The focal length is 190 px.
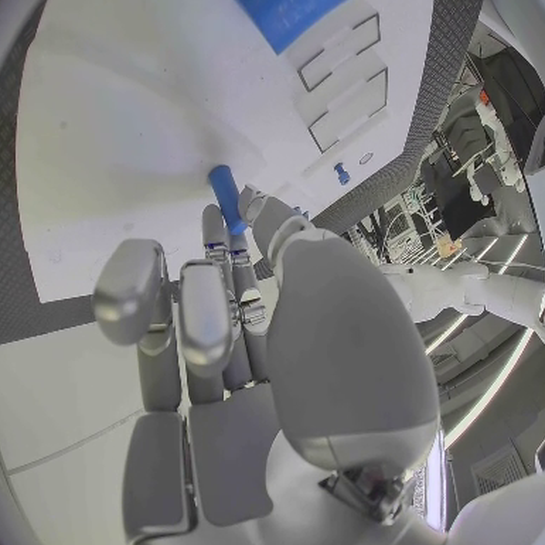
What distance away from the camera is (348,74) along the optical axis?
93 millimetres

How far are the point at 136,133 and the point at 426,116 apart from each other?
33.3 cm

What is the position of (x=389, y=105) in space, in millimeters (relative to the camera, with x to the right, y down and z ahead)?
(112, -132, 136)

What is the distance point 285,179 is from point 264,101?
93mm

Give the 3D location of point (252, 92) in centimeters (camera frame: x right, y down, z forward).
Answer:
(-1.3, -8.1, 8.9)

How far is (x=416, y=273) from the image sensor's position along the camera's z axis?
354 mm

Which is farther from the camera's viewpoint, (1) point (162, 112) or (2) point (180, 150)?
(2) point (180, 150)

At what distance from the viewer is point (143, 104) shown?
66 mm

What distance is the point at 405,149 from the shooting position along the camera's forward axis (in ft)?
0.819

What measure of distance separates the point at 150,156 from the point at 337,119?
0.423ft

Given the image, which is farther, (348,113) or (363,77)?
(348,113)

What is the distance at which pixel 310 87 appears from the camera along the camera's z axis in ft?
0.318

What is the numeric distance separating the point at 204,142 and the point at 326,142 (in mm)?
94

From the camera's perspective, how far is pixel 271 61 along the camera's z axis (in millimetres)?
76

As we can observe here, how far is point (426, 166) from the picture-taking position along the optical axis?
136.1cm

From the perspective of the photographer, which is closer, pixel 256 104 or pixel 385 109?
pixel 256 104

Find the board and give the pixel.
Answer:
(123, 99)

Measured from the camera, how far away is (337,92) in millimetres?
101
